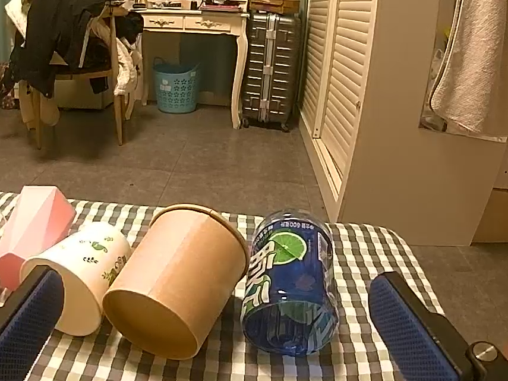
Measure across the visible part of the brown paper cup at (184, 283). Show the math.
True size ≈ 7.1 cm
Edges: (133, 253), (223, 306)
Size in pixels = √((223 - 133)² + (306 - 253)²) = 104 px
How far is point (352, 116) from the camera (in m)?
1.330
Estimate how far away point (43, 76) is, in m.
1.473
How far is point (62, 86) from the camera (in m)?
2.204
